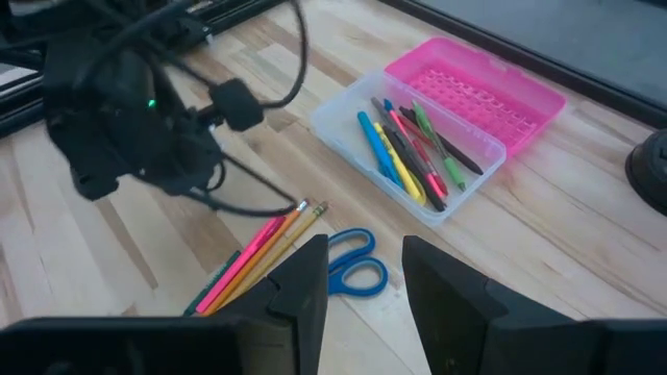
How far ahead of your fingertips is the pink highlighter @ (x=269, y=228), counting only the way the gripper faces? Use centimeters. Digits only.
24.2

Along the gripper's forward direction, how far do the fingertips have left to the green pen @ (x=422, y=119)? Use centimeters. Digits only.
34.1

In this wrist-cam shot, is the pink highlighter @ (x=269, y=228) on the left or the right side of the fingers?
left

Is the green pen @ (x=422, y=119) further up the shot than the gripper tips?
yes

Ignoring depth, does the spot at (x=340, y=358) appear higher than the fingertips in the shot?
no

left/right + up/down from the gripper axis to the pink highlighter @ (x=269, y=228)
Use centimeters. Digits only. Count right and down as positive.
(-8.3, 11.7)

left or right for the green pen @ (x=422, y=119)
right

